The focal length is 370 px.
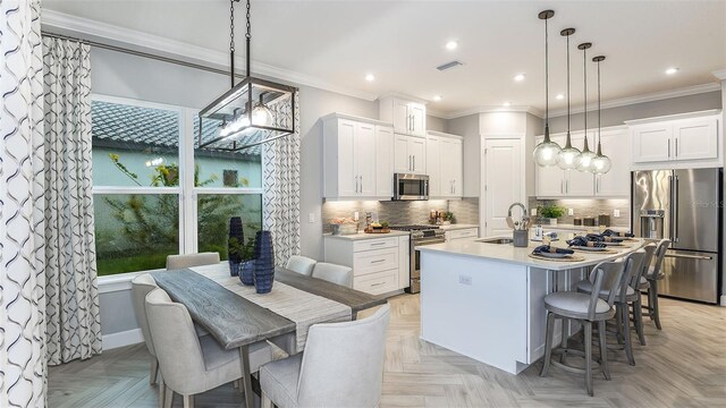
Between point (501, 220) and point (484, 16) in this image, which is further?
point (501, 220)

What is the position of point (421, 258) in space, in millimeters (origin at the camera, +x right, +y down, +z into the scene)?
(562, 529, 3514)

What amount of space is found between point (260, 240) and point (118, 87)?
2.41m

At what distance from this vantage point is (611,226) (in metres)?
5.90

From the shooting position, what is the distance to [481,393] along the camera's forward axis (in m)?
2.57

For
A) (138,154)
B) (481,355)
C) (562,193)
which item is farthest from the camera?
(562,193)

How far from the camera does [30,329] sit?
1600 millimetres

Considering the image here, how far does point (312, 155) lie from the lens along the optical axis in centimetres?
481

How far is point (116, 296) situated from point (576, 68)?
18.3 ft

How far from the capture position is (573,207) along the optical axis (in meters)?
6.39

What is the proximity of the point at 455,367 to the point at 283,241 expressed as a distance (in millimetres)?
2380

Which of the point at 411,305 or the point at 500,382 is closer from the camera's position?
the point at 500,382

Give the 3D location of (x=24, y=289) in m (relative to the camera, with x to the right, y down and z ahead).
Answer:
(-1.46, 0.37, 1.57)

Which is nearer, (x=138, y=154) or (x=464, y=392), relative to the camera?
(x=464, y=392)

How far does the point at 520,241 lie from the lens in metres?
3.40

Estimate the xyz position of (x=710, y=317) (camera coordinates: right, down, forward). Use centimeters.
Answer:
(390, 128, 410)

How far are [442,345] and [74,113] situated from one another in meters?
3.82

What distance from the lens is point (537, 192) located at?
6.47 meters

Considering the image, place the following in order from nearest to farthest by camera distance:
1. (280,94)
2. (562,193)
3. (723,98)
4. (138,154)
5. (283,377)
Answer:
(283,377), (280,94), (138,154), (723,98), (562,193)

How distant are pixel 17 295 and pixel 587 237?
4341 millimetres

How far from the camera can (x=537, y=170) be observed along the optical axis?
647 cm

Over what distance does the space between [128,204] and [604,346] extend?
4.33 meters

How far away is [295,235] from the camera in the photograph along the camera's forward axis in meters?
4.48
